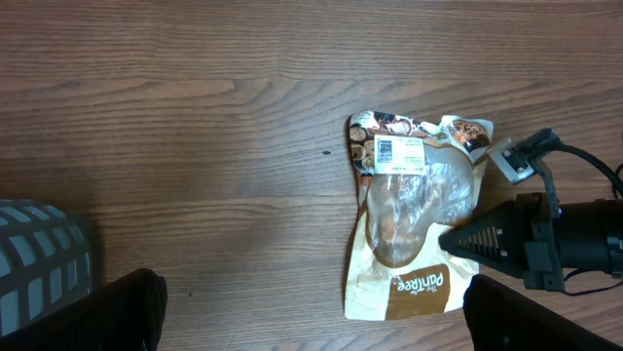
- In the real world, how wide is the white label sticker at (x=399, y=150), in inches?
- ~2.1in
